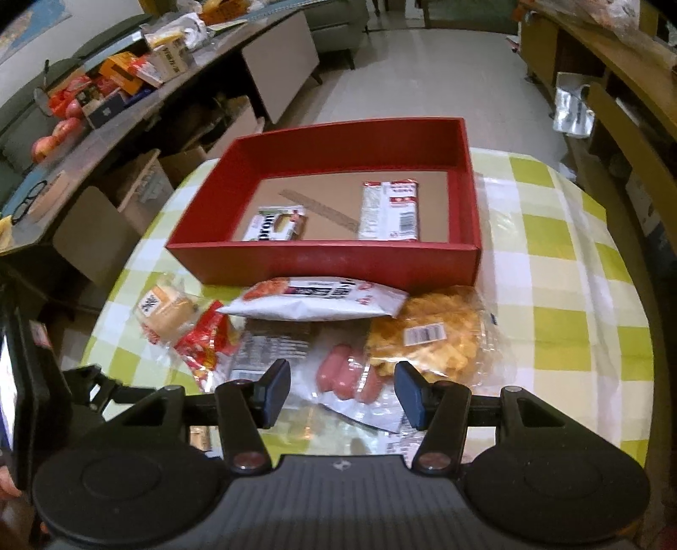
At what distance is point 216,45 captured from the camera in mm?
683

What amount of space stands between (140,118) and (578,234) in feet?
2.16

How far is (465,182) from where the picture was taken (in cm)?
25.4

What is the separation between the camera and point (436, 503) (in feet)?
0.14

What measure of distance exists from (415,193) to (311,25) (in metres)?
1.29

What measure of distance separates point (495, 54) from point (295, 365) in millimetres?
1835

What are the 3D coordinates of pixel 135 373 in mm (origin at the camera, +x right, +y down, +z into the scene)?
(-235, 89, 296)

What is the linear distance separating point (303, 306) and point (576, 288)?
242 millimetres

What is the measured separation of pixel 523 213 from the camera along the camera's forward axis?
0.939ft

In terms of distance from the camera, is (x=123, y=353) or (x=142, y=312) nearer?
(x=142, y=312)

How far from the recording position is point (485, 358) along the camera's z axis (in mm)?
200

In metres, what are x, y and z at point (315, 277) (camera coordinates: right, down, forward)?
(-0.022, -0.015, 0.262)

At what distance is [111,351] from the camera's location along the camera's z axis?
320 millimetres

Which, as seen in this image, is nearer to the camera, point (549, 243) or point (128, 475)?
point (128, 475)

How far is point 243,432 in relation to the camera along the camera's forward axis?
6.6 centimetres

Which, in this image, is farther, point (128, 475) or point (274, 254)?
point (274, 254)

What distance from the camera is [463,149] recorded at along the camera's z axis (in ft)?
0.85

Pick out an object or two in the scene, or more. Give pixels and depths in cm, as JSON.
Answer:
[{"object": "small white bar wrapper", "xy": [274, 224], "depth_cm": 32.6}, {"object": "white pillow-shaped snack bag", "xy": [312, 298], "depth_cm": 21.9}, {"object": "red rectangular cardboard box", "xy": [330, 262], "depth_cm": 24.7}, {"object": "white-and-red flat sachet", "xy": [389, 207], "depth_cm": 31.0}]
